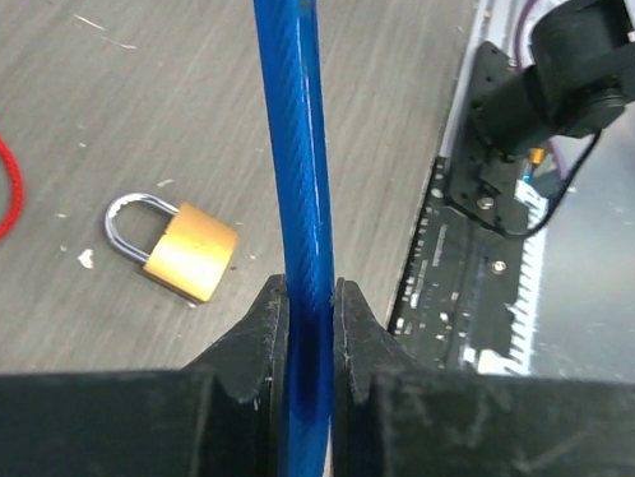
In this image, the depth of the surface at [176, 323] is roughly twenty-eight centimetres.
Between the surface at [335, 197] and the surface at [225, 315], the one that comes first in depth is the surface at [225, 315].
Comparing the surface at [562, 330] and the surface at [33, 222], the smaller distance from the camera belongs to the surface at [33, 222].
